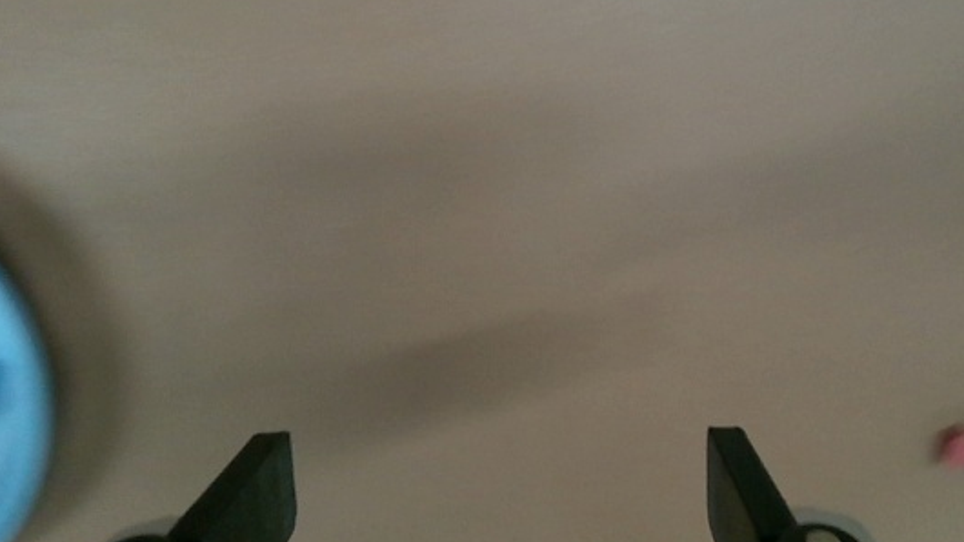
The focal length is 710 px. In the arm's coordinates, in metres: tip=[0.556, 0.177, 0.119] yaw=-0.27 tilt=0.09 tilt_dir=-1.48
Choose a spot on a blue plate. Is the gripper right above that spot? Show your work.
Blue plate: at (6, 382)
Where the gripper would land: (506, 274)
Offset right in the image: about -0.199 m
Offset up in the image: about -0.036 m
Image right, in the arm's axes = (cos(yaw), sin(yaw)) = (cos(-0.27), sin(-0.27)) = (0.964, -0.267)
Image up, in the arm's axes = (-sin(yaw), cos(yaw)) = (0.267, 0.964)
Move = offset right * image right + offset up * image up = -0.199 * (0.964, -0.267) + (-0.036) * (0.267, 0.964) = (-0.201, 0.018) m
Target = tip + move = (0.556, 0.177) + (-0.201, 0.018) = (0.355, 0.195) m
Distance to move = sqrt((-0.201)^2 + 0.018^2) = 0.202 m
Lined up (within 0.02 m)? 0.202 >= 0.02, so no
